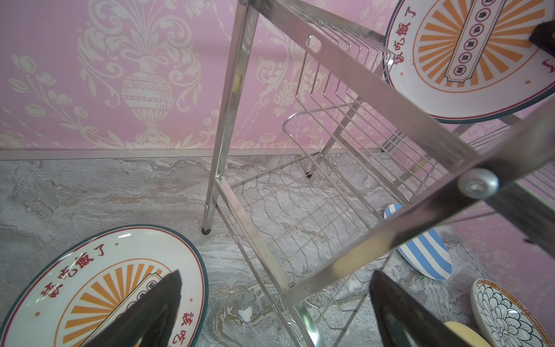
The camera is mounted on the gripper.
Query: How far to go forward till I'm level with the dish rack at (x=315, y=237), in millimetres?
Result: Approximately 260 millimetres.
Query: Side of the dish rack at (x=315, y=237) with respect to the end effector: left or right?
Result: Right, no doubt.
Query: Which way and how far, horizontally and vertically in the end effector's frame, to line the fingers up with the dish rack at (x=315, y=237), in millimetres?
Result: Move the gripper 88 millimetres to the right and 231 millimetres down.
